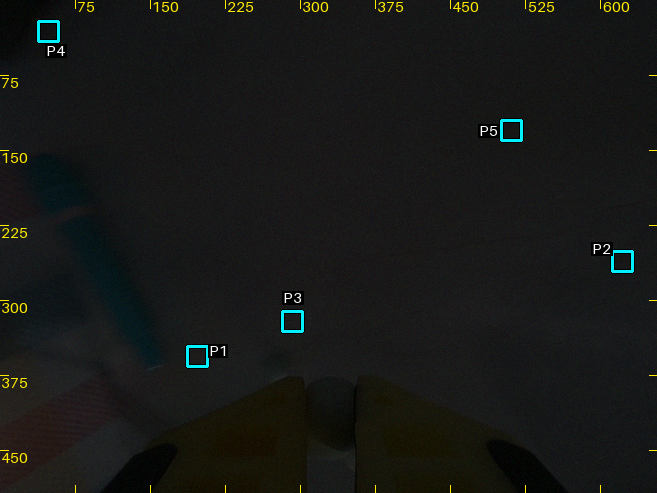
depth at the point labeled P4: 0.34 m
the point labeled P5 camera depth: 0.13 m
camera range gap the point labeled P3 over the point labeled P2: 0.13 m
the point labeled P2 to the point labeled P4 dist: 0.44 m
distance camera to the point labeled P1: 0.37 m
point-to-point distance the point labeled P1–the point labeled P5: 0.32 m
